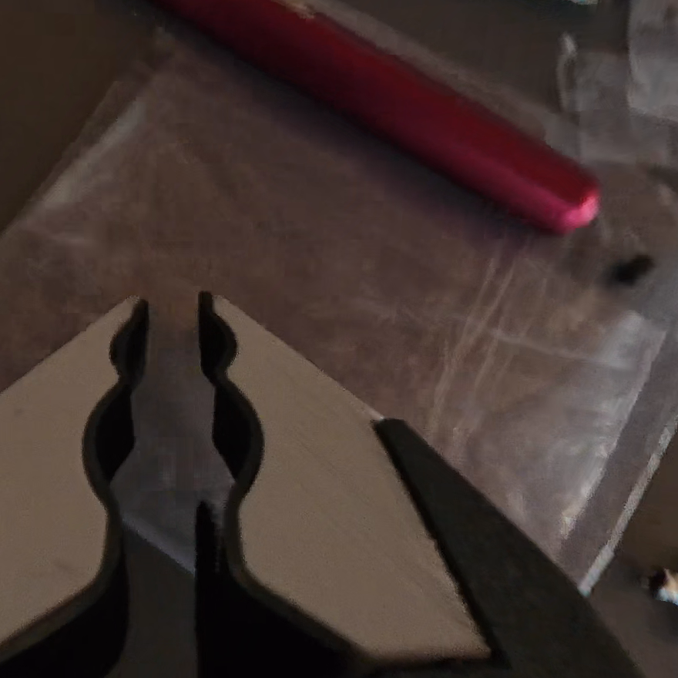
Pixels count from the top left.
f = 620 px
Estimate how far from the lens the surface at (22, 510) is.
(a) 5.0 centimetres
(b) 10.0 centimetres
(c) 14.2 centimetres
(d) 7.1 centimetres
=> d
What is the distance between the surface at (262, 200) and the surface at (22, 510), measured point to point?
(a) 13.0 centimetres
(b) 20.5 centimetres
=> a
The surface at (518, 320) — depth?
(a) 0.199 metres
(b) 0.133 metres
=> a
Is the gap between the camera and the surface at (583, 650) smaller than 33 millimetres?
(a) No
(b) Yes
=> a
